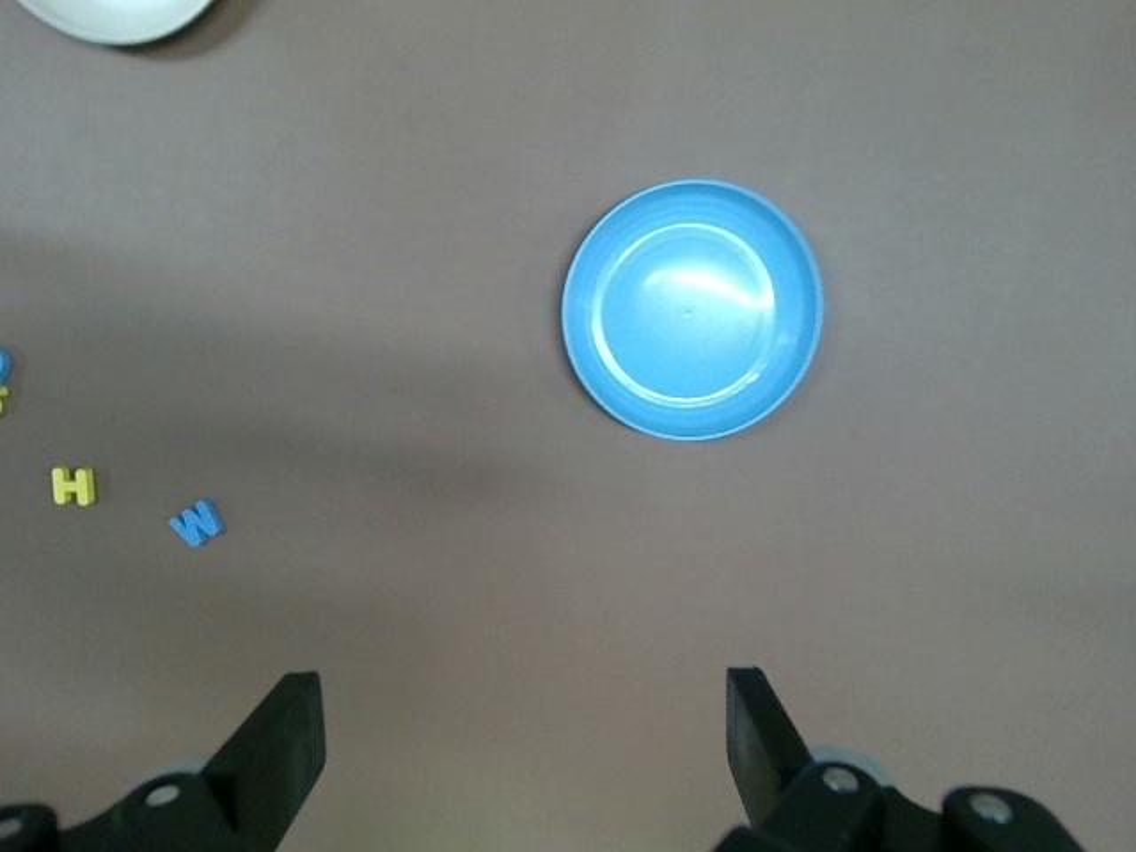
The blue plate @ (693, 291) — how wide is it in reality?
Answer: 0.198 m
